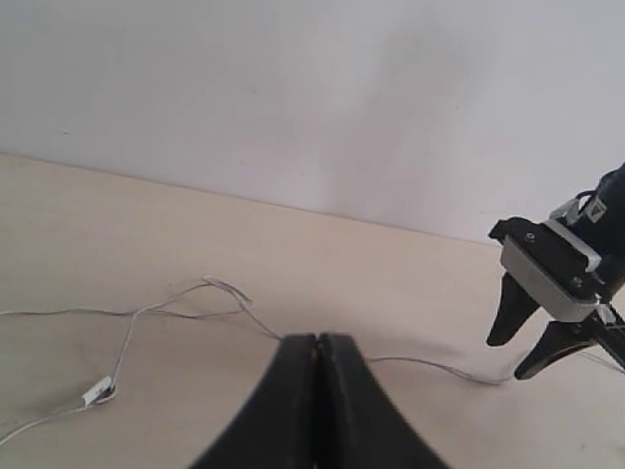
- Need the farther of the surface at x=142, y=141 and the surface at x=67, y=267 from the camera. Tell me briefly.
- The surface at x=142, y=141 is more distant.
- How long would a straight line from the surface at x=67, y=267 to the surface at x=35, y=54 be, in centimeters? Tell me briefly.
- Just about 22.8 cm.
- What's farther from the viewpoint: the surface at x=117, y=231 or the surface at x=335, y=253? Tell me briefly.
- The surface at x=335, y=253, by depth.
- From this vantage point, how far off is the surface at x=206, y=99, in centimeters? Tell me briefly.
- The surface at x=206, y=99 sits about 66.2 cm away.
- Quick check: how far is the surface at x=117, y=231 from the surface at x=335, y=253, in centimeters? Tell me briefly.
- That's roughly 22.6 cm.
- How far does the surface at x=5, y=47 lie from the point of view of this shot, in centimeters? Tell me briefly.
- I'd estimate 59.7 cm.
